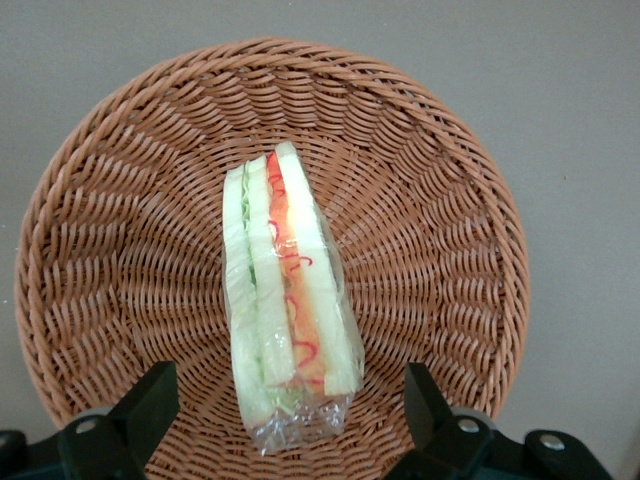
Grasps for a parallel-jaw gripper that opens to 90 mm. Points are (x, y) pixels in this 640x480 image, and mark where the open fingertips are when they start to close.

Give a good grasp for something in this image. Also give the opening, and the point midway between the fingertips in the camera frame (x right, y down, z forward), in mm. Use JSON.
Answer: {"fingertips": [[193, 334], [379, 273]], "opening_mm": 88, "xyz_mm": [-16, 26, 174]}

